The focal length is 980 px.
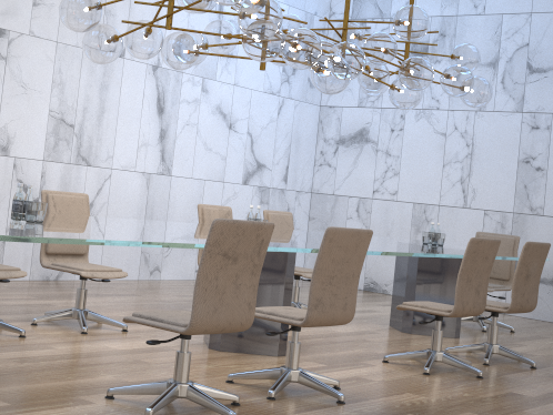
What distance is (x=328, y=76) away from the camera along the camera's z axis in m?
6.71

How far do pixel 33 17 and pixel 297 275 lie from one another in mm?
3723

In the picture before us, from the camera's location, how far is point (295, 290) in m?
9.71

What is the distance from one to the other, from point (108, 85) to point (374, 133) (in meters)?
4.30

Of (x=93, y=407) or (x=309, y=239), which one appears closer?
(x=93, y=407)

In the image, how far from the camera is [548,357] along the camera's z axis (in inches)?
345

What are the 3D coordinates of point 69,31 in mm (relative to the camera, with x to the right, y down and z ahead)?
(-2188, -1858, 10206)

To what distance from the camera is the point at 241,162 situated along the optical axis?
41.9 ft

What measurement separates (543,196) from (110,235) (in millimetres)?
8205

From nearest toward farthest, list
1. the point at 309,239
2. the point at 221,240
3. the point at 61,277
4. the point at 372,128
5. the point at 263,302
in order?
the point at 221,240, the point at 263,302, the point at 309,239, the point at 61,277, the point at 372,128

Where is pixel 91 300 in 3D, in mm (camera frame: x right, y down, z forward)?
(-1712, 857, 9098)

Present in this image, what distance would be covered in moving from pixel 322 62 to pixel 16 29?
13.8 feet

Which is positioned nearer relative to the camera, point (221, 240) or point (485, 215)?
point (221, 240)

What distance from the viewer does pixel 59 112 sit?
1021 cm

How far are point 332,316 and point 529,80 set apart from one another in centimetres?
751

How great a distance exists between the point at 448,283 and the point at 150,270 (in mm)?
3788

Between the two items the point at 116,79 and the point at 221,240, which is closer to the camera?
the point at 221,240

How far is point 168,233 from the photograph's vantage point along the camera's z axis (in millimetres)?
5997

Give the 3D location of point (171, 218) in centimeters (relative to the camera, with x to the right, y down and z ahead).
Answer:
(-126, 13, 1179)

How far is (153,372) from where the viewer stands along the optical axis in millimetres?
5971

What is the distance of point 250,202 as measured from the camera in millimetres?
13011

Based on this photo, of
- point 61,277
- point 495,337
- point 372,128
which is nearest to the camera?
point 495,337

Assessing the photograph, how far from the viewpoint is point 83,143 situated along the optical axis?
10.5m
